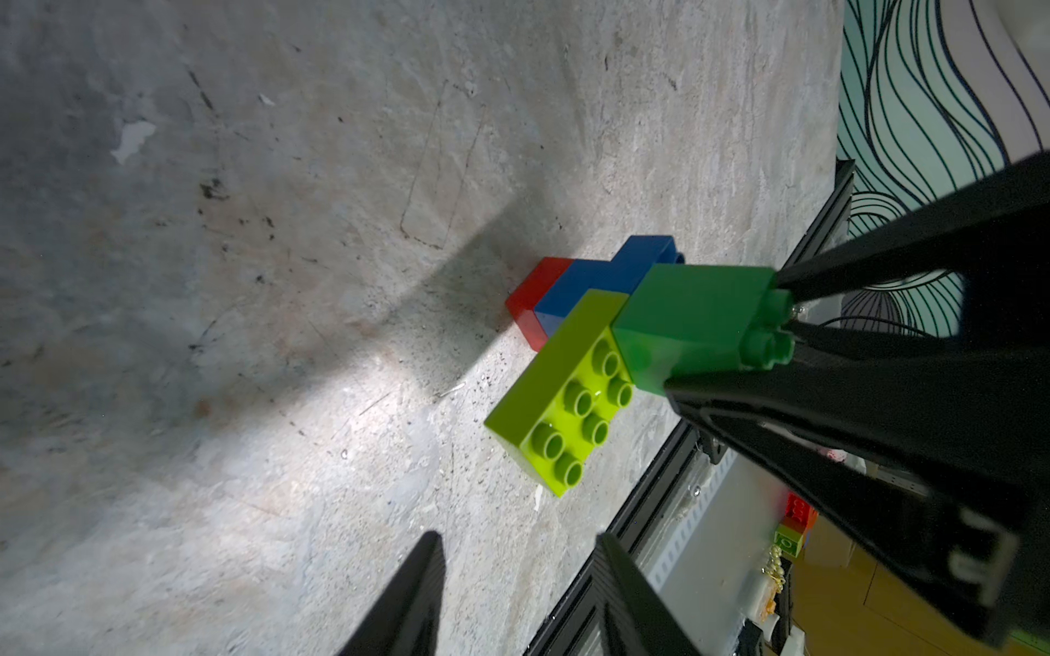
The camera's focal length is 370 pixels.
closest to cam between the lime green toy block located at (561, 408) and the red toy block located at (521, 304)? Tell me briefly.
The lime green toy block, it seems.
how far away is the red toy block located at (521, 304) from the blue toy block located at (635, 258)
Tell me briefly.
They're about 5.0 cm apart.
